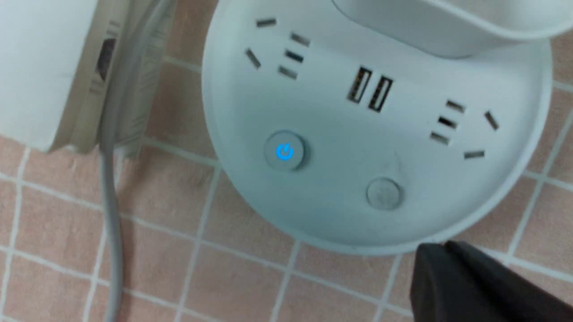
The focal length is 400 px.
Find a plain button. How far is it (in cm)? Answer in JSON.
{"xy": [384, 193], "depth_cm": 16.3}
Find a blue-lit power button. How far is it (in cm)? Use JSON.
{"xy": [284, 152], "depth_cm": 16.3}
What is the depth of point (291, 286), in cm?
20.6
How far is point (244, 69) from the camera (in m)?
0.160
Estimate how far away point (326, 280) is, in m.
0.204
